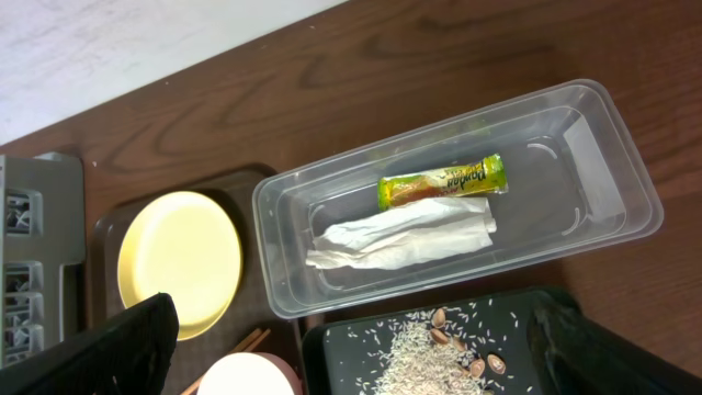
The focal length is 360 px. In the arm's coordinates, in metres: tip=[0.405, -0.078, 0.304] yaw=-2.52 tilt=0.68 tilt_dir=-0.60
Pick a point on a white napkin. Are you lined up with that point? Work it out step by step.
White napkin: pixel (437, 228)
Spot straight below the gripper: (423, 283)
Gap right in the image ≈ 0.016 m
Gap up in the image ≈ 0.055 m
Image right, in the arm's axes = (cos(yaw), sin(yaw)) = (cos(-2.52), sin(-2.52)) = (-0.813, -0.582)
Image up, in the arm's axes = (-sin(yaw), cos(yaw)) = (0.582, -0.813)
Move = gap right × image right + gap up × image up = 0.016 × (-0.813, -0.582) + 0.055 × (0.582, -0.813) = (0.019, -0.054) m
Goal = tip + move = (0.405, -0.078) + (0.019, -0.054) = (0.424, -0.132) m
Distance to move = √(0.019² + (-0.054)²) = 0.057 m
Lined up (within 0.02 m)? 0.057 ≥ 0.02, so no
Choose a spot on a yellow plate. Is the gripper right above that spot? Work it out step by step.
Yellow plate: pixel (181, 248)
Spot straight below the gripper: (423, 283)
Gap right in the image ≈ -0.316 m
Gap up in the image ≈ 0.041 m
Image right, in the arm's axes = (cos(yaw), sin(yaw)) = (cos(-2.52), sin(-2.52)) = (-0.813, -0.582)
Image up, in the arm's axes = (-sin(yaw), cos(yaw)) = (0.582, -0.813)
Move = gap right × image right + gap up × image up = -0.316 × (-0.813, -0.582) + 0.041 × (0.582, -0.813) = (0.281, 0.151) m
Goal = tip + move = (0.405, -0.078) + (0.281, 0.151) = (0.686, 0.073) m
Distance to move = √(0.281² + 0.151²) = 0.319 m
Lined up (within 0.02 m)? 0.319 ≥ 0.02, so no
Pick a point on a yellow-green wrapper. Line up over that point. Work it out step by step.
Yellow-green wrapper: pixel (478, 177)
Spot straight below the gripper: (423, 283)
Gap right in the image ≈ 0.060 m
Gap up in the image ≈ 0.107 m
Image right, in the arm's axes = (cos(yaw), sin(yaw)) = (cos(-2.52), sin(-2.52)) = (-0.813, -0.582)
Image up, in the arm's axes = (-sin(yaw), cos(yaw)) = (0.582, -0.813)
Move = gap right × image right + gap up × image up = 0.060 × (-0.813, -0.582) + 0.107 × (0.582, -0.813) = (0.013, -0.122) m
Goal = tip + move = (0.405, -0.078) + (0.013, -0.122) = (0.418, -0.200) m
Distance to move = √(0.013² + (-0.122)²) = 0.123 m
Lined up before moving (within 0.02 m)? 0.123 ≥ 0.02, so no
